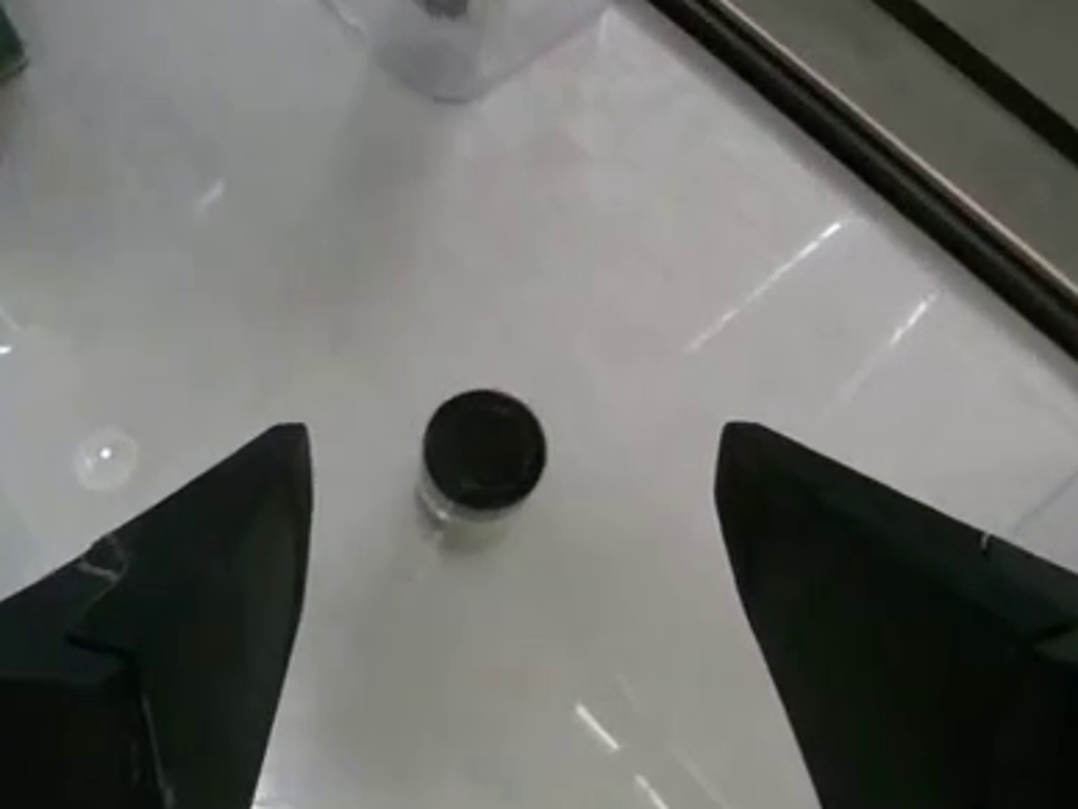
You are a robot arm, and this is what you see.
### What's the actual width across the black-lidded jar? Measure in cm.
Roughly 4.2 centimetres

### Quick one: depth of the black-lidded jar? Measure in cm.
Roughly 32.0 centimetres

